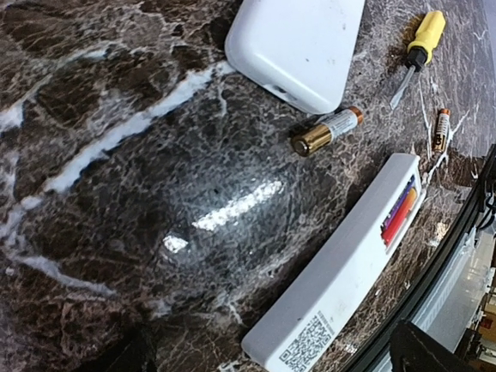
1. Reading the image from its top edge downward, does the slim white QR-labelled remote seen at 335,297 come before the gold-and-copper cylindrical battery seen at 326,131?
no
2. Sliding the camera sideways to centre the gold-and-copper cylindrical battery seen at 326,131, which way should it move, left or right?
right
